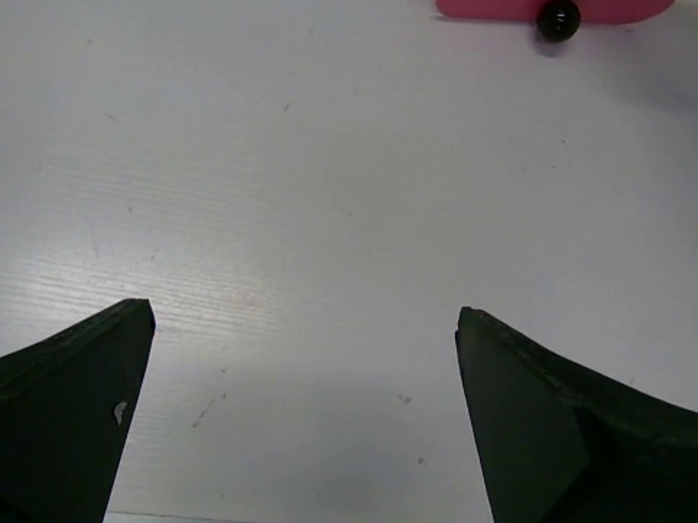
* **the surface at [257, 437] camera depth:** 35.2 cm
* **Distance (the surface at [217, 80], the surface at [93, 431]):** 31.6 cm
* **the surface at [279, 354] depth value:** 36.2 cm
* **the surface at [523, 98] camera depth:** 42.4 cm
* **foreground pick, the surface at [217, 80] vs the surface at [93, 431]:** the surface at [93, 431]
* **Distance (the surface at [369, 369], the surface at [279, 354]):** 5.9 cm
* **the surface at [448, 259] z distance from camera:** 39.3 cm
